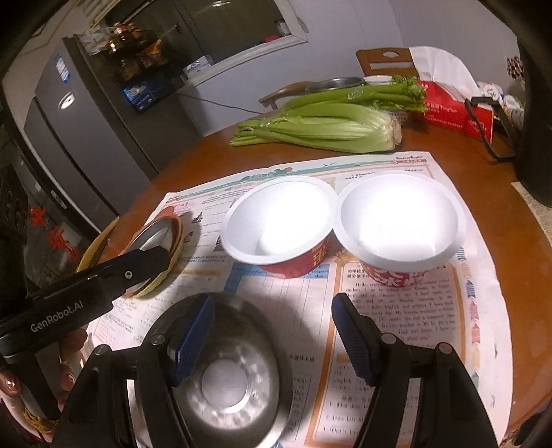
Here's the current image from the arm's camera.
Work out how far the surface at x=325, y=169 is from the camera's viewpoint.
290 mm
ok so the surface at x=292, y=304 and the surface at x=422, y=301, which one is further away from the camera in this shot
The surface at x=292, y=304
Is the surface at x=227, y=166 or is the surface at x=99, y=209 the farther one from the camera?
The surface at x=99, y=209
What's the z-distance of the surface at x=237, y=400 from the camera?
137 mm
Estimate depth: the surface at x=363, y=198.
172 mm
